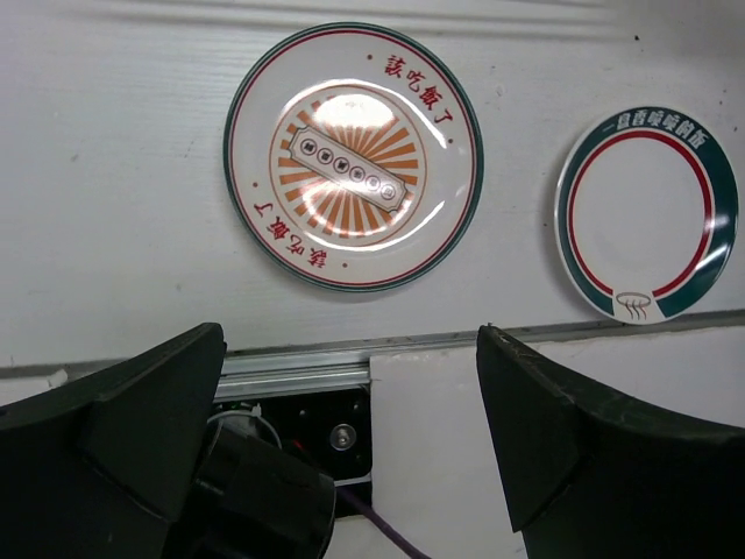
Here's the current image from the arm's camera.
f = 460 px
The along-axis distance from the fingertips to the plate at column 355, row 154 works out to 19.1 centimeters.
